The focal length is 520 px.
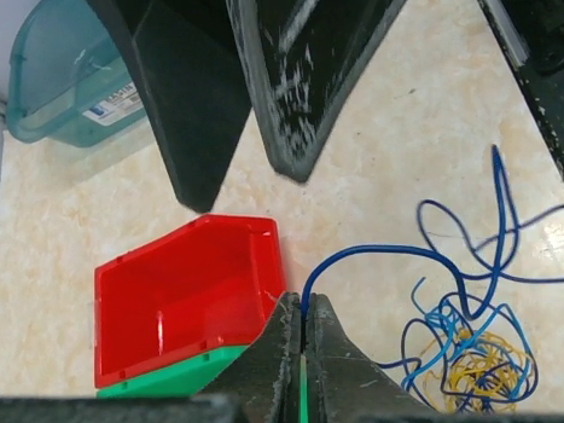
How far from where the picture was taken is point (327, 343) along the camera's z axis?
10.2 centimetres

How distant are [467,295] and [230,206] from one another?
267mm

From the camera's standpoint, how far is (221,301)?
0.523m

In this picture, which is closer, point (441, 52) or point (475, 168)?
point (475, 168)

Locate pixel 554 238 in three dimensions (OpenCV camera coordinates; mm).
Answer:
(209, 21, 387)

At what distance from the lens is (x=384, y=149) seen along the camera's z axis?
491 millimetres

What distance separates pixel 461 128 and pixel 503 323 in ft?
0.573

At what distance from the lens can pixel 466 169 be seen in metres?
0.444

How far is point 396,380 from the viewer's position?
1.344 ft

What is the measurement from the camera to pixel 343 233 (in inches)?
18.96

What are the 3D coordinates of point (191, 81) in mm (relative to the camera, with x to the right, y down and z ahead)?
(-35, -50, 206)

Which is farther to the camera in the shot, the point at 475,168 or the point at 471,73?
the point at 471,73

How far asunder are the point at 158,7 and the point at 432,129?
327mm

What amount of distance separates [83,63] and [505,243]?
663 millimetres

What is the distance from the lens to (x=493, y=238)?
41.1 cm

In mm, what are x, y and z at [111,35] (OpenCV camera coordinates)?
(-64, -66, 203)

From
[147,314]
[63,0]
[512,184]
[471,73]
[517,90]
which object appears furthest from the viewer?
[63,0]

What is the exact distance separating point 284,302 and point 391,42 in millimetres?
454

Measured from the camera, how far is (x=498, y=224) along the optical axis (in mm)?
413

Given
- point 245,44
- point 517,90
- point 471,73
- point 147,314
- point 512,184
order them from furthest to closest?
point 147,314
point 471,73
point 517,90
point 512,184
point 245,44

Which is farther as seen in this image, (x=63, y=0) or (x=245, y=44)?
(x=63, y=0)

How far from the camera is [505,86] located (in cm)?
45.3

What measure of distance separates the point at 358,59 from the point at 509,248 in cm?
30.3
